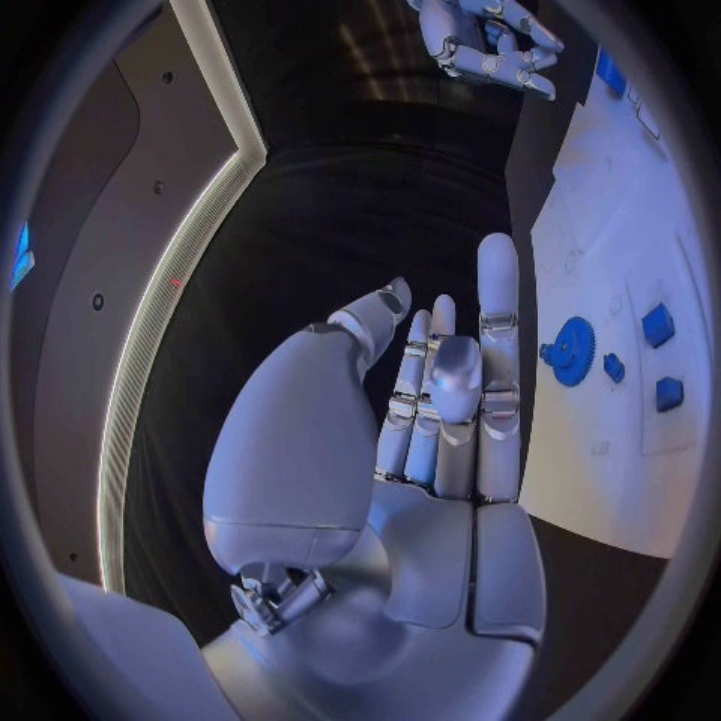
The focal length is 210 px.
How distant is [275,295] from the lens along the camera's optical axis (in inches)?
29.57

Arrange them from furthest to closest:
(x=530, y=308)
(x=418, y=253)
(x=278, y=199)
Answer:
(x=278, y=199), (x=418, y=253), (x=530, y=308)

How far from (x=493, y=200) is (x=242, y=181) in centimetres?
148.3

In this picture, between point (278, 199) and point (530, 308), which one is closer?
point (530, 308)

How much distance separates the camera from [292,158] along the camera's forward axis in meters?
1.014

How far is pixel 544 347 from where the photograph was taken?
0.205 metres

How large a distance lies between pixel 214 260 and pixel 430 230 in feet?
3.672

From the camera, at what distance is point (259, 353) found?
2.322 feet

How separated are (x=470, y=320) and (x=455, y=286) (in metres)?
0.105

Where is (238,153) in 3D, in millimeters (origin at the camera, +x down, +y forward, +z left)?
(-1122, 950, 845)

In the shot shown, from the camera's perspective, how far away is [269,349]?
0.697 metres

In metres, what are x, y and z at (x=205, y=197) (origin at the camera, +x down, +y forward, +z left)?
(-0.816, 0.885, 0.983)

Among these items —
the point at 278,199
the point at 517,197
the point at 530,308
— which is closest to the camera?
the point at 530,308

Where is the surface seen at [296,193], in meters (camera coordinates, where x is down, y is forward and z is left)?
(-0.699, 0.893, 0.346)

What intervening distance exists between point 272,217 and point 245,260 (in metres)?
0.227

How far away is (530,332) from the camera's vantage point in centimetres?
28.7

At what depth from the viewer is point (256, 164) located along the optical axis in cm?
106.2

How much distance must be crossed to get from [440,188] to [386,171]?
264mm

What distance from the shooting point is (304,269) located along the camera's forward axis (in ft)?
2.459

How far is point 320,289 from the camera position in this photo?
2.333 feet

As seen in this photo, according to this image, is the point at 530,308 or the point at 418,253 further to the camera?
the point at 418,253

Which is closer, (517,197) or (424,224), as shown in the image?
(517,197)

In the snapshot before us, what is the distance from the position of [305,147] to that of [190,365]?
1.232m
